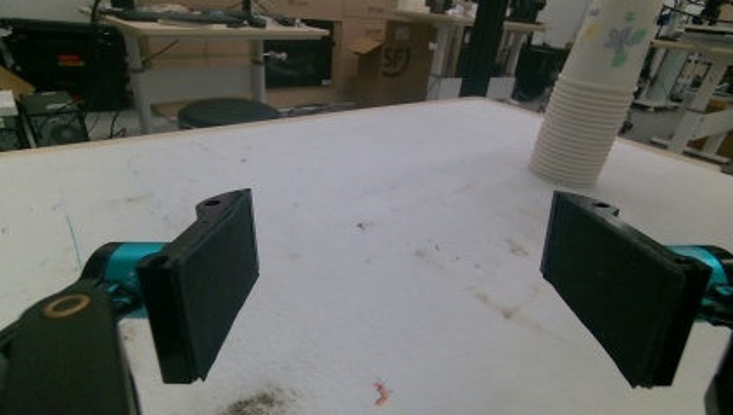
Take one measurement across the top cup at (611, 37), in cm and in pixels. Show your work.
Physical span: about 5.8 cm
Edge pixels: (584, 27), (647, 50)
Span in the image = sqrt((647 - 584)^2 + (50 - 27)^2) = 67 px
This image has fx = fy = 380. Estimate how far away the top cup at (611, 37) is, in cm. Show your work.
Distance = focal length * physical span / span in the image = 380 * 5.8 / 67 = 32.9 cm
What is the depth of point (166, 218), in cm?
26.9
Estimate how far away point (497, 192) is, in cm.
35.9
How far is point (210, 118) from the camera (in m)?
1.126
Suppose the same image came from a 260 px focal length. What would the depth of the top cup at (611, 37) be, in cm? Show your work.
Distance = focal length * physical span / span in the image = 260 * 5.8 / 67 = 22.5 cm
